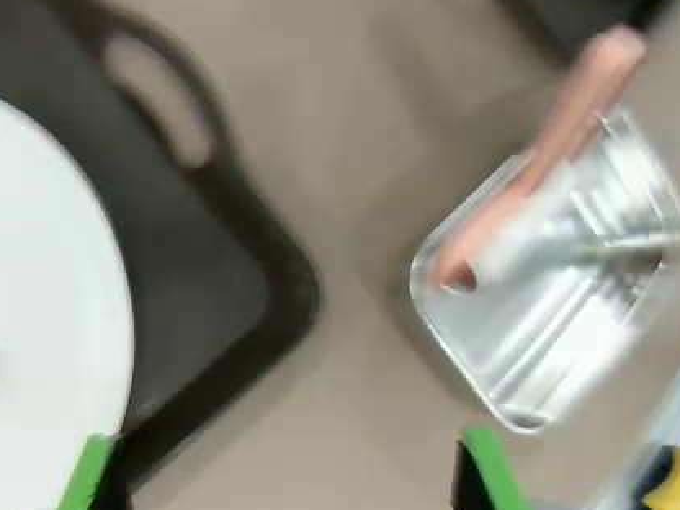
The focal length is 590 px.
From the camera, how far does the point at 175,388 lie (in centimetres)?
29.1

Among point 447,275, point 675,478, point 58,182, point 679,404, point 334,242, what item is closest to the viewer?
point 58,182

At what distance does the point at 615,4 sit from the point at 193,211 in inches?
15.20

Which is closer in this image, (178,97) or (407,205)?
(178,97)

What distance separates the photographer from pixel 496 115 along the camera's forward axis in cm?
37.8

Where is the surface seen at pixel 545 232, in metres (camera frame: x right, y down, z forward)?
(0.137, -0.015, 0.383)

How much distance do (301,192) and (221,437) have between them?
141mm

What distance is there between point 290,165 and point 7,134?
0.15 metres

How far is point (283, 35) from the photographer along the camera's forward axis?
0.33 metres

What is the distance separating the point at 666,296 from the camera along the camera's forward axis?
0.42m

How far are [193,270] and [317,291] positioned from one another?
0.07 metres

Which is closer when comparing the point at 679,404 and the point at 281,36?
the point at 281,36

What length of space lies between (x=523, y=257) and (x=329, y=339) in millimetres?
142

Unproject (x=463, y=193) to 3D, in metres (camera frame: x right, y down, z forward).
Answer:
(0.077, -0.038, 0.364)

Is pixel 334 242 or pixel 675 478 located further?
pixel 675 478

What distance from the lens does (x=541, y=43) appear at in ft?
1.31

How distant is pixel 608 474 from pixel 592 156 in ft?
0.75

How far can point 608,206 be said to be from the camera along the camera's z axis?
0.39 m

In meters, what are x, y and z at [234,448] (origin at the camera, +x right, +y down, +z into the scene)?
(-0.055, 0.104, 0.304)

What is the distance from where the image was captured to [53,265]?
26.0 centimetres

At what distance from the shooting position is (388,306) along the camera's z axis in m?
0.34

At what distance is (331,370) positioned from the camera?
1.068 ft

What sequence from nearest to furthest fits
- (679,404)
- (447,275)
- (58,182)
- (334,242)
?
(58,182) < (447,275) < (334,242) < (679,404)
